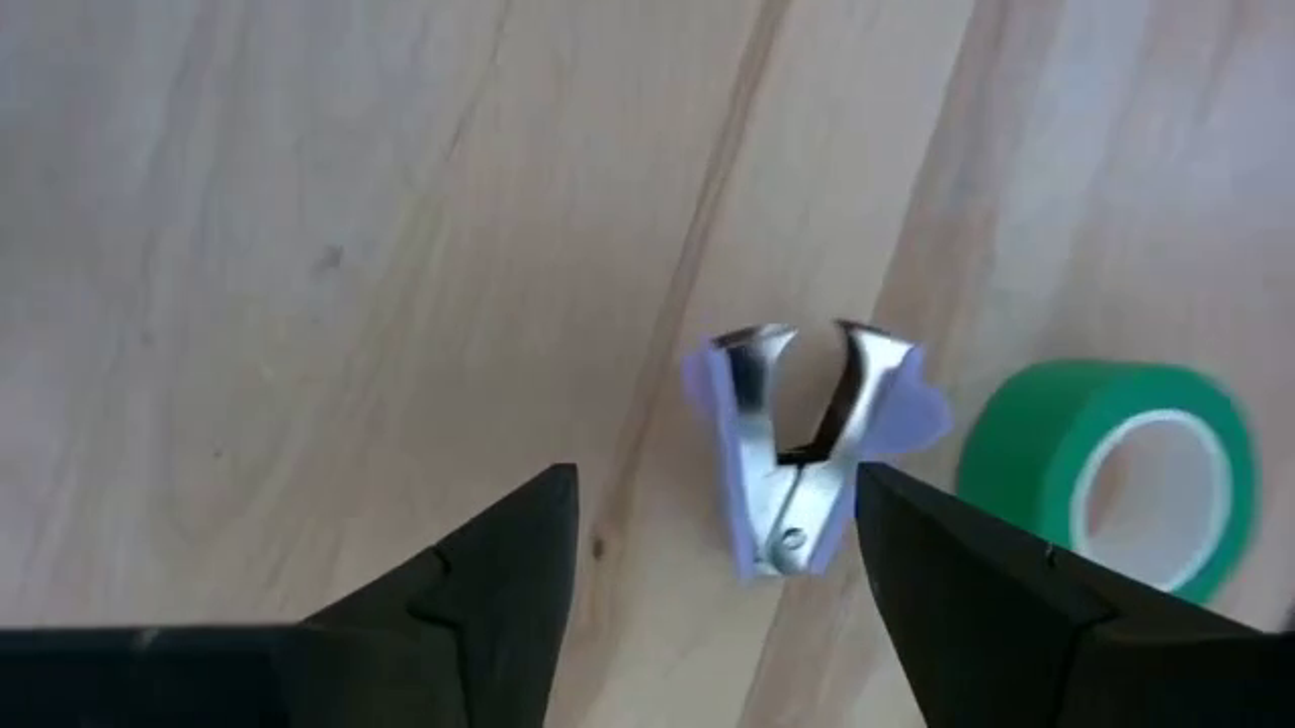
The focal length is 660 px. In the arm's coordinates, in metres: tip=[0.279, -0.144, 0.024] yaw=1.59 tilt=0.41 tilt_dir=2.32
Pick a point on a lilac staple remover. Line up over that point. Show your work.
Lilac staple remover: at (816, 447)
Spot straight below the gripper: (665, 454)
Error right in the image ≈ 0.026 m
Error up in the image ≈ 0.002 m
Image right, in the arm's axes = (cos(yaw), sin(yaw)) = (cos(1.59), sin(1.59)) = (-0.019, 1.000)
Image up, in the arm's axes = (-sin(yaw), cos(yaw)) = (-1.000, -0.019)
Move = error right · image right + error up · image up = 0.026 · (-0.019, 1.000) + 0.002 · (-1.000, -0.019) = (-0.002, 0.026) m
New position = tip + move = (0.279, -0.144) + (-0.002, 0.026) = (0.277, -0.118) m
Distance to move = √((-0.002)² + 0.026²) = 0.026 m
Lined up to begin with (within 0.02 m)? 0.026 ≥ 0.02, so no
